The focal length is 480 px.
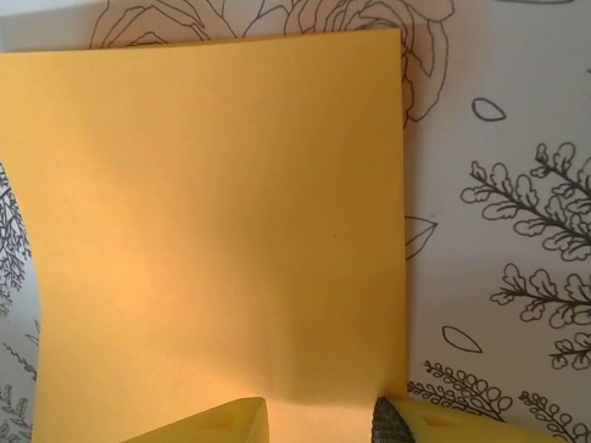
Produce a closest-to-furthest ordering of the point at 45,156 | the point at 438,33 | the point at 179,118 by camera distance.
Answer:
1. the point at 438,33
2. the point at 179,118
3. the point at 45,156

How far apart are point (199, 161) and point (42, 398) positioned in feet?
0.368

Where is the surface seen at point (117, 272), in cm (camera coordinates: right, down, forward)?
(-4.1, 1.2, 11.1)

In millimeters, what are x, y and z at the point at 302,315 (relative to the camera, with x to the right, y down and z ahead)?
(1, 18, 89)

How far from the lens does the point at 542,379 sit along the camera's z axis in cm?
7.1

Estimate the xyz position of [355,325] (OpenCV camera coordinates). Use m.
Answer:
(0.011, 0.018, 0.084)

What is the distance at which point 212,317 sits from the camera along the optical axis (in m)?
0.101

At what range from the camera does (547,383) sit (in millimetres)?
71

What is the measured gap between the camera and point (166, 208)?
0.316ft

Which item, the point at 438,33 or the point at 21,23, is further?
the point at 21,23

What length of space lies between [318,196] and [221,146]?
20mm

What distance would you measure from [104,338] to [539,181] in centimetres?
10.8

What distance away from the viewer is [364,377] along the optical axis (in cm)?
8.7

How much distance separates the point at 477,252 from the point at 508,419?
3.0 cm

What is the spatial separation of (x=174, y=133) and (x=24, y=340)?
10.2 centimetres

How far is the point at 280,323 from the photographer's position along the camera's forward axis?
9.2cm

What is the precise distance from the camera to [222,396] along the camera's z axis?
0.107 metres

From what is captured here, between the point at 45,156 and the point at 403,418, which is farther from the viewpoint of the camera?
the point at 45,156

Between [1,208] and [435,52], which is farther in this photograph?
[1,208]

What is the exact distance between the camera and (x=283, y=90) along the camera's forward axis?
0.075 meters

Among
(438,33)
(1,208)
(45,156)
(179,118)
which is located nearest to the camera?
(438,33)

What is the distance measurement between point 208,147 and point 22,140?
0.173 ft

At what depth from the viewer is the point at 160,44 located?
0.286 ft
